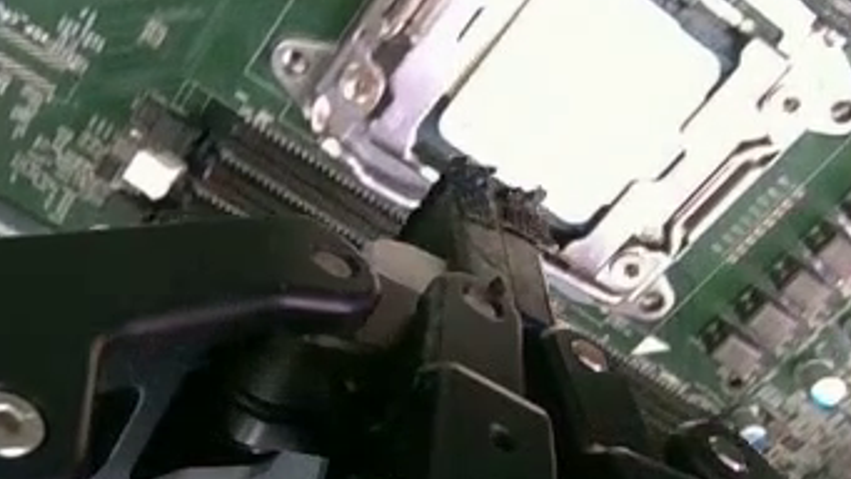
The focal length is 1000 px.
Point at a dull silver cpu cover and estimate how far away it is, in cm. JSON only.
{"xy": [784, 71], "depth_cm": 18.8}
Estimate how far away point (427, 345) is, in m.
0.107
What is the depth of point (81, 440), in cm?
7.3
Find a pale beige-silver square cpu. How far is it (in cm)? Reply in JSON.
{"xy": [597, 71], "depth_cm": 18.6}
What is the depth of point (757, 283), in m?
0.218
